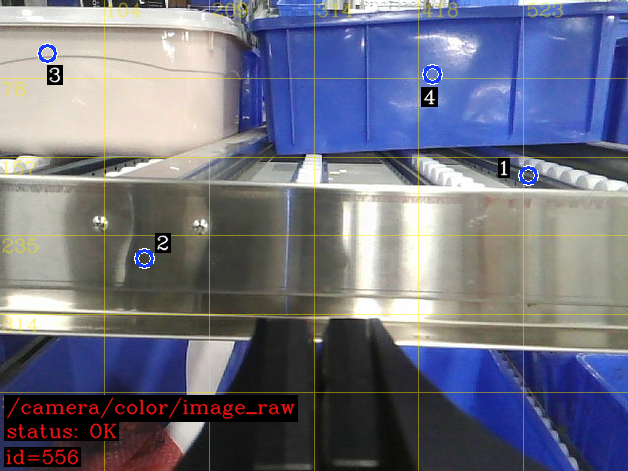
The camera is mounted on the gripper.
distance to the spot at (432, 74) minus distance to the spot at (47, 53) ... 12 cm.
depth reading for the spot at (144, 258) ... 28 cm.
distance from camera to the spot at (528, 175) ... 58 cm.
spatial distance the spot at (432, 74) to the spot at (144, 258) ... 48 cm.
